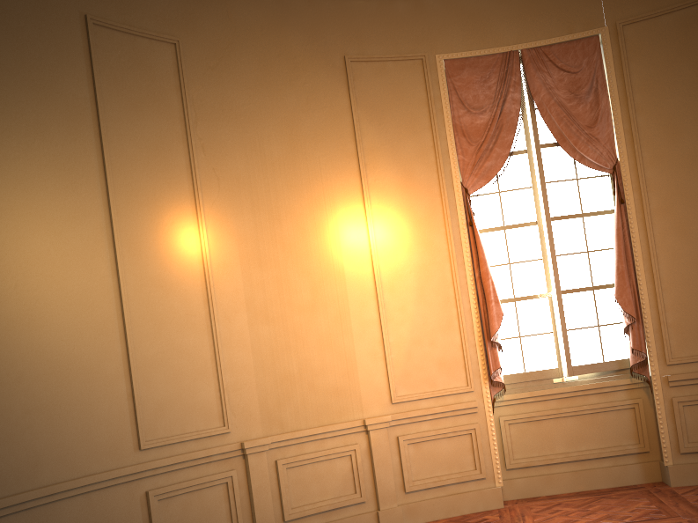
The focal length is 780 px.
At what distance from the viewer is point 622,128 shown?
6301mm

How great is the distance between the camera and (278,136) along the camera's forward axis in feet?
20.2

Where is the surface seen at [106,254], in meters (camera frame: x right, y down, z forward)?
(-1.52, -0.03, 5.09)

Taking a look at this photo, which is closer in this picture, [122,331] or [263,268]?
[122,331]

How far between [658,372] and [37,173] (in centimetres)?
469

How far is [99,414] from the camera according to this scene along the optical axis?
15.8ft

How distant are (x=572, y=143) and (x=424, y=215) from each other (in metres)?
1.35

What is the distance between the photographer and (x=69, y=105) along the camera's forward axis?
5.10m

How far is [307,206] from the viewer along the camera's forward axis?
6.15 m

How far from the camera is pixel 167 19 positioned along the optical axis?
5.81 m

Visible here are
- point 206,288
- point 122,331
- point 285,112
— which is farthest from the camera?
point 285,112

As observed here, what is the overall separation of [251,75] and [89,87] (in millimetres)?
1305

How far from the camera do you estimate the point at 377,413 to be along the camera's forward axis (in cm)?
606

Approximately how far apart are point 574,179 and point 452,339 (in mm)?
1712

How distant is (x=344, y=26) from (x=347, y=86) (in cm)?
49

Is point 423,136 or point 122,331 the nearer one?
point 122,331

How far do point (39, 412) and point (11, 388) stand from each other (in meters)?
0.22

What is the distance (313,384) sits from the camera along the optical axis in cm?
591

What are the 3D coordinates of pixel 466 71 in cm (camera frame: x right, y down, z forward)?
(97, -157, 657)

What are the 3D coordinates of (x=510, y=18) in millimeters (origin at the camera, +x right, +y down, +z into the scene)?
(1357, -2027, 6624)

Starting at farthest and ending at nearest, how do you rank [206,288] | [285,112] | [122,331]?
[285,112] → [206,288] → [122,331]

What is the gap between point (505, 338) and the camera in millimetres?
6533

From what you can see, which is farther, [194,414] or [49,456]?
[194,414]
